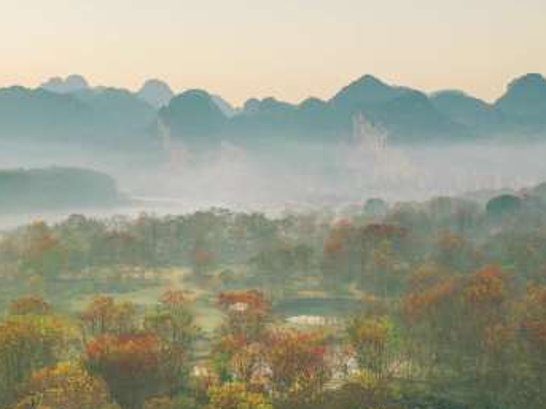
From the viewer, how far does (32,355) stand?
4917 centimetres

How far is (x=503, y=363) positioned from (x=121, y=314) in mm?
36358

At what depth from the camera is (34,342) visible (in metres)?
49.0

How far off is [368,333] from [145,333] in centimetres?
1967

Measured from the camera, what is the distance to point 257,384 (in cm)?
4683

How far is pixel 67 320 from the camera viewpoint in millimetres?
61493

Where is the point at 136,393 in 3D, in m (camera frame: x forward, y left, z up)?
(48.80, 10.68, -14.66)

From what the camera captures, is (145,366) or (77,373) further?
(145,366)

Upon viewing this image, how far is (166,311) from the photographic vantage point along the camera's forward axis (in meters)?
72.8

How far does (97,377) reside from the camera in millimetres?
41977

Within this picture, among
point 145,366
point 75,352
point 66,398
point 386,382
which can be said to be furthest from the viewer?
point 75,352

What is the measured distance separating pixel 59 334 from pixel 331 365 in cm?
2372

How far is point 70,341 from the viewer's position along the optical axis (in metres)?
63.9

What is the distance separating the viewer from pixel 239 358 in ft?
175

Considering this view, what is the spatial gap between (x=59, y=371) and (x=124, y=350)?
26.1ft

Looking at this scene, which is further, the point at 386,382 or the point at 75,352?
the point at 75,352

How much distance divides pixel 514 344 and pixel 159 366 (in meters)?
29.3

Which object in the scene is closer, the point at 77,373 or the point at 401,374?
the point at 77,373

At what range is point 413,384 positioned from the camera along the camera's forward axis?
65349mm

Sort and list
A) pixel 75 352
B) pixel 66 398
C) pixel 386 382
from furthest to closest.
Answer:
pixel 75 352, pixel 386 382, pixel 66 398

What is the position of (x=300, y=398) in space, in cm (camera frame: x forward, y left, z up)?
(4205, -153, -1243)

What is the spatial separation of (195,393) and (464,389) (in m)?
26.3

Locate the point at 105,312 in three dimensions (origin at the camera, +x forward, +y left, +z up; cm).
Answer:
(6533, 1758, -1140)
